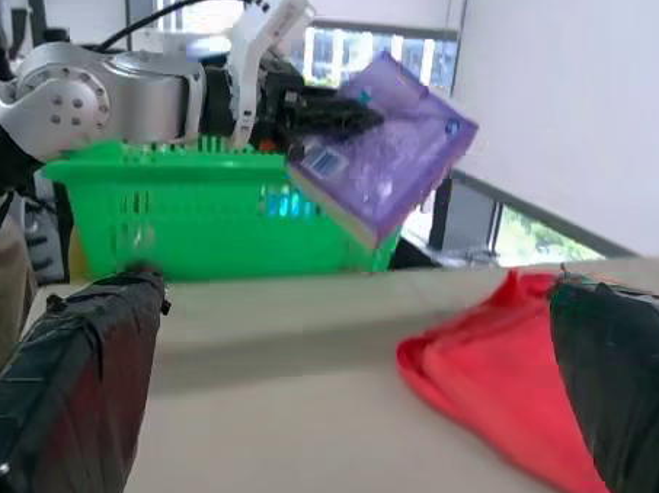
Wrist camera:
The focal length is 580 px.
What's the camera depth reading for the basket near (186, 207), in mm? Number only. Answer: 579
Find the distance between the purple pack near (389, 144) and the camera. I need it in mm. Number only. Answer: 432
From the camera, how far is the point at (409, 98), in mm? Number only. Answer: 440
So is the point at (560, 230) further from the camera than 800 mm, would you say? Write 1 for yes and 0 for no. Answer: 1
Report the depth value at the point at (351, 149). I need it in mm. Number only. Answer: 427
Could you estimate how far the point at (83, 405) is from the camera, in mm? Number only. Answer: 64
